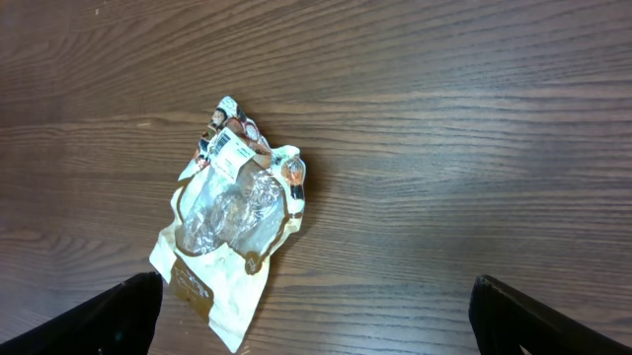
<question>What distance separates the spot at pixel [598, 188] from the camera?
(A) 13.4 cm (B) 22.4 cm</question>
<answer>B</answer>
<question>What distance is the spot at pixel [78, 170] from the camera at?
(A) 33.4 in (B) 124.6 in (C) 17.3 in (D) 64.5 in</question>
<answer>C</answer>
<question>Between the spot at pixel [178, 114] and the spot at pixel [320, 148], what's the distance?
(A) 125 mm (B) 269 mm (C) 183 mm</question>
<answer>C</answer>
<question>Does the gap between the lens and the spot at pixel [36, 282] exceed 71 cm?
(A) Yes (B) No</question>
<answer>B</answer>
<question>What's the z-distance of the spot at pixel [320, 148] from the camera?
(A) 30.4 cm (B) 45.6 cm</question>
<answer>A</answer>
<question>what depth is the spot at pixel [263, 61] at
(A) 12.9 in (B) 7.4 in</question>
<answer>A</answer>
